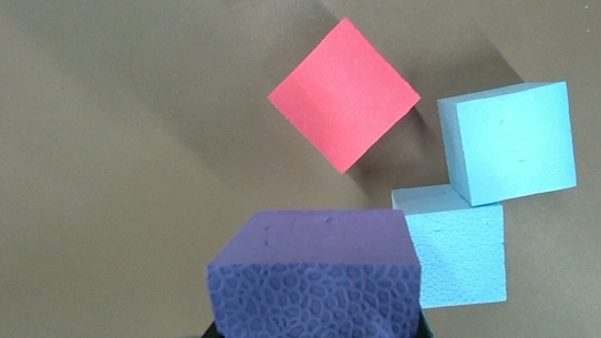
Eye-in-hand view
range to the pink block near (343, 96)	23.6 cm
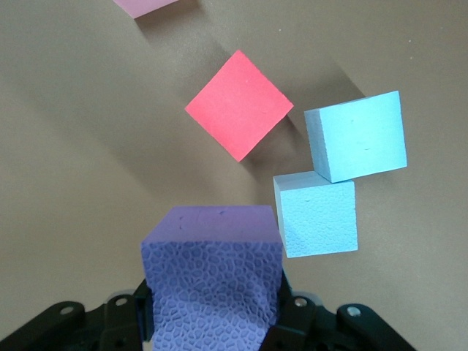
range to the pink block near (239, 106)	21.9 cm
